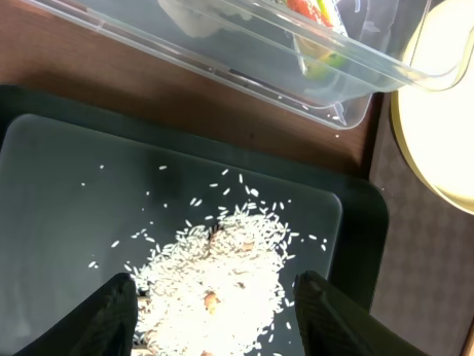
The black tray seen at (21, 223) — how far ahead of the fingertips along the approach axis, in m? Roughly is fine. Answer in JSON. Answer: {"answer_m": 0.11}
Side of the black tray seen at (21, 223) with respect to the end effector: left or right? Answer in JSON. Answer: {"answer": "left"}
